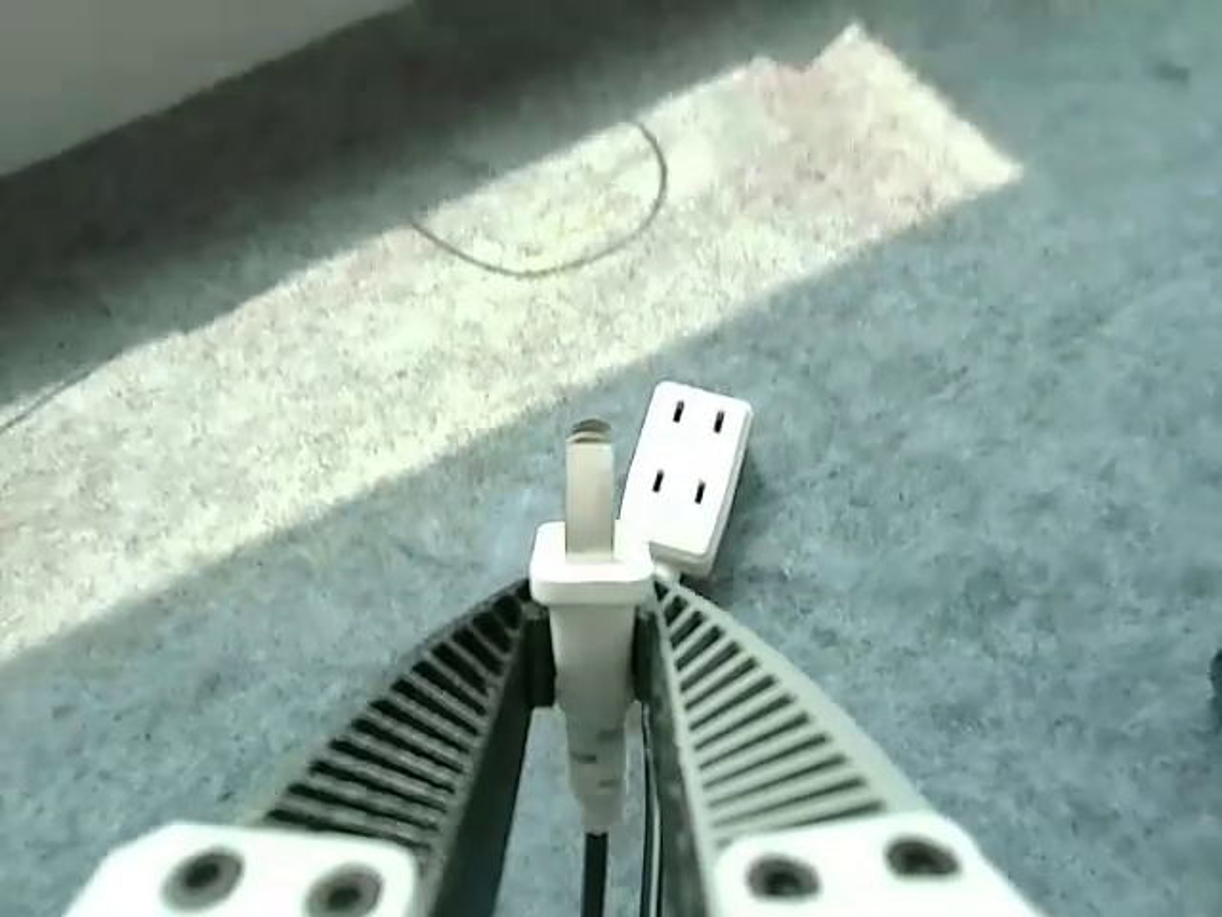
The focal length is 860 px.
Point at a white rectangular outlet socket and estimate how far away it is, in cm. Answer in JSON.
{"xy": [686, 480], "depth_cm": 24.0}
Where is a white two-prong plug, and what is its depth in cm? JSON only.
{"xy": [596, 598], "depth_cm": 11.6}
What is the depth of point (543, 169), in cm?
34.0
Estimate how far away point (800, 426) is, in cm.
27.0
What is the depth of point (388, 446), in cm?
27.8
